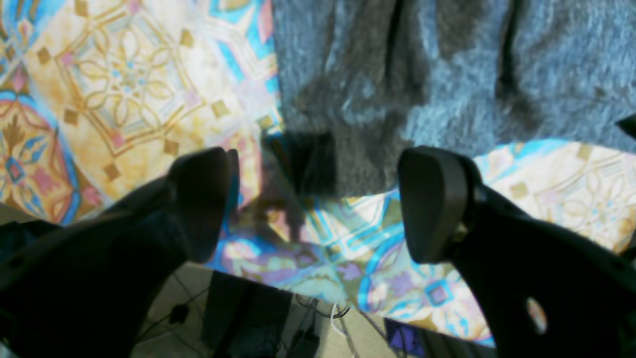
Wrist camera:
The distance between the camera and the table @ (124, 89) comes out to 0.132 m.
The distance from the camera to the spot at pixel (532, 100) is 0.121 m.
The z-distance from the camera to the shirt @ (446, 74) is 0.117 m.
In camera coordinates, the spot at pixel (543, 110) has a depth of 0.121 m.
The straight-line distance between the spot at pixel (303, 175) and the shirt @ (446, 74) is 0.078 m.
